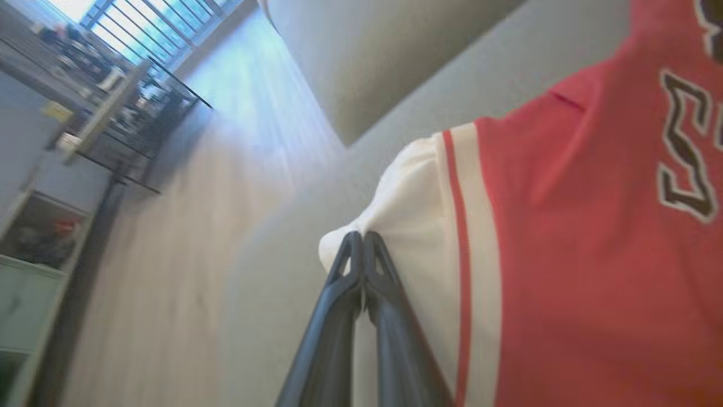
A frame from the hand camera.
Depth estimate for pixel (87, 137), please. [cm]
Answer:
I'd estimate 125.4 centimeters.
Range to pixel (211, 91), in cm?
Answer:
189.2 centimeters.
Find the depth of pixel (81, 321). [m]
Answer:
Maybe 1.318 meters.
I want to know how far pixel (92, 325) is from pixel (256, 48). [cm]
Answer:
176.9 centimeters or so.
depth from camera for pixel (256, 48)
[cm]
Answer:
181.2 centimeters from the camera.
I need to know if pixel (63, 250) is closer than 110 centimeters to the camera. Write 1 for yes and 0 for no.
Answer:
0
